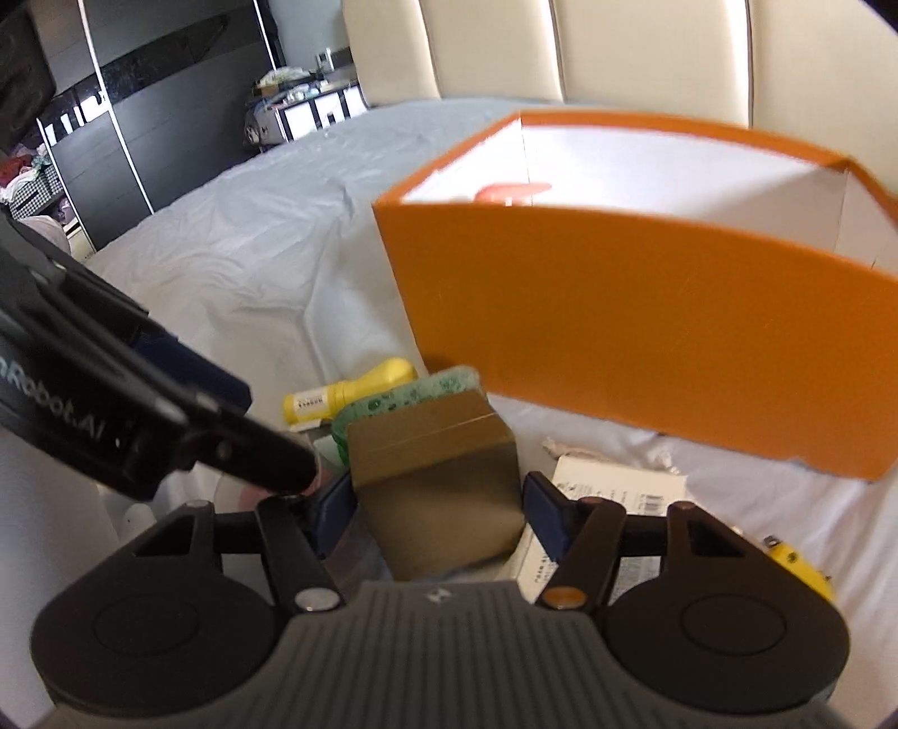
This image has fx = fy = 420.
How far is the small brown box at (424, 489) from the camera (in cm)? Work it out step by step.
Actual size ≈ 5.3 cm
Opposite edges: (361, 507), (516, 464)
Size in the image = sqrt((516 - 361)^2 + (507 - 464)^2) = 161 px
Depth = focal length * actual size / size in the image = 420 * 5.3 / 161 = 13.8 cm
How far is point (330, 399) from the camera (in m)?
0.239
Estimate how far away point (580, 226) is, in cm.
14.3
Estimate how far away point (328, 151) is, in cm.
87.6
